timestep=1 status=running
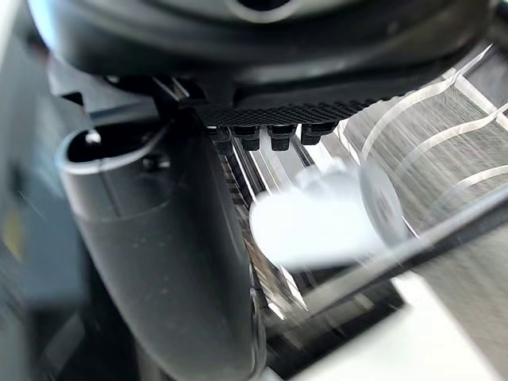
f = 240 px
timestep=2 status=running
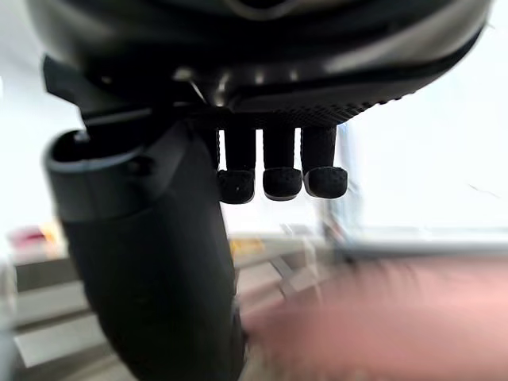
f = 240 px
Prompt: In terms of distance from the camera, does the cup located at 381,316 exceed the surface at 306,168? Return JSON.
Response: {"value": true}

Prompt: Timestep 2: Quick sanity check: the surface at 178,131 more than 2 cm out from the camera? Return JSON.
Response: {"value": true}

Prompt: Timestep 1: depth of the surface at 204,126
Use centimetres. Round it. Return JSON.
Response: {"value_cm": 6}

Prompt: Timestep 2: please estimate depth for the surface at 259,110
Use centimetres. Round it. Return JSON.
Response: {"value_cm": 7}

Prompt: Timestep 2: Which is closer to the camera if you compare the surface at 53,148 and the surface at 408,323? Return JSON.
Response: {"value": "surface at 53,148"}

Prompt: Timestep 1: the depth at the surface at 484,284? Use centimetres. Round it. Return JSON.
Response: {"value_cm": 50}

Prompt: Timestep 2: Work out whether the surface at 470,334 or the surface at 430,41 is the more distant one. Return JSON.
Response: {"value": "surface at 470,334"}

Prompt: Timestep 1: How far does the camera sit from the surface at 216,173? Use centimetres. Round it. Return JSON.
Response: {"value_cm": 6}

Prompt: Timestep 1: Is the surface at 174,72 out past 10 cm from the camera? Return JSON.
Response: {"value": false}

